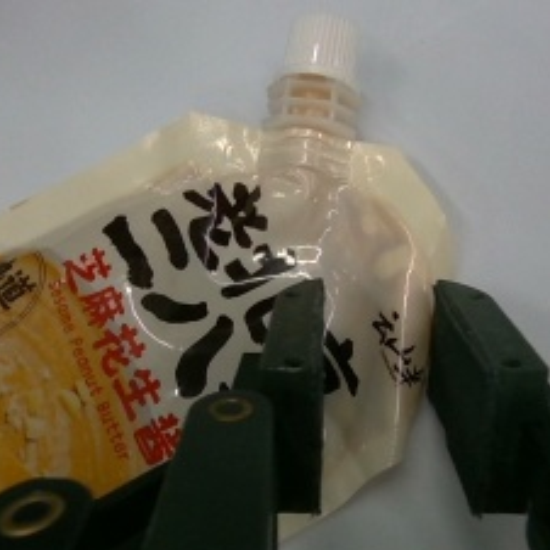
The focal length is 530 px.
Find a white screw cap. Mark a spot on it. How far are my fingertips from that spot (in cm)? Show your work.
Where the fingertips would meet: pixel (374, 322), depth ≈ 11.2 cm
White screw cap: pixel (324, 37), depth ≈ 11.9 cm
Forward = object depth − fingertip depth = 11.9 − 11.2 = 0.7 cm
Right of the fingertips ≈ -1.0 cm
Down from the fingertips ≈ -6.4 cm
Total distance = √(forward² + right² + down²) = √(0.7² + (-1.0)² + (-6.4)²) = 6.5 cm
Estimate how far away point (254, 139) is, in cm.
12.4
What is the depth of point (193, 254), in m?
0.113
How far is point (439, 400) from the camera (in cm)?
9.2
